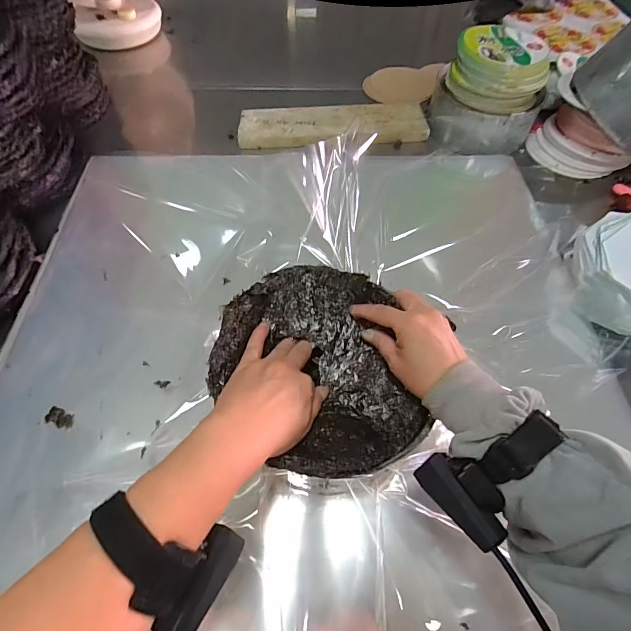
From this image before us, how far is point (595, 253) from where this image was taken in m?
0.472

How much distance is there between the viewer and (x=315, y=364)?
370 millimetres

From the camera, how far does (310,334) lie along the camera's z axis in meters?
0.373

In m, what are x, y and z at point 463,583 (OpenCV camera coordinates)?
(0.156, 0.284, 0.416)

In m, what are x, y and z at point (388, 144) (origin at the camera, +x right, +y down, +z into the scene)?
(0.133, -0.311, 0.715)

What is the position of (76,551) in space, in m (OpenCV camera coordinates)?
(-0.130, 0.129, 0.214)

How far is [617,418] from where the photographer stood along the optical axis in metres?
0.448

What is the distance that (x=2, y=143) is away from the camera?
51.5cm

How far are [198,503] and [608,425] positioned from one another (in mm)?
469

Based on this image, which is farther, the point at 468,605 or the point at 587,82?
the point at 587,82

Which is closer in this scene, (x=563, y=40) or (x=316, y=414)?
(x=316, y=414)

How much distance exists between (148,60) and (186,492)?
3.534 ft

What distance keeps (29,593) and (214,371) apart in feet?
0.571

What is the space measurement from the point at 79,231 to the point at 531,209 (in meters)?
0.760

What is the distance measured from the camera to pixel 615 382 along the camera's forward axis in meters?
0.458

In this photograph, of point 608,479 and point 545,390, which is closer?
point 608,479

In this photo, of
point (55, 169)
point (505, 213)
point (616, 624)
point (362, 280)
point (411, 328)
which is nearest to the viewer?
point (616, 624)

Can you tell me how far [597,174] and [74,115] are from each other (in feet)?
3.023

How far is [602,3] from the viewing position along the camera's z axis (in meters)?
0.974

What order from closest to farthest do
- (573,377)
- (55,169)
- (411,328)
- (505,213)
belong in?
(411,328), (573,377), (55,169), (505,213)

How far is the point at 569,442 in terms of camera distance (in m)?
0.264

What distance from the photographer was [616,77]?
1.908 feet

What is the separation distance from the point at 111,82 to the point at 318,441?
1.038 m
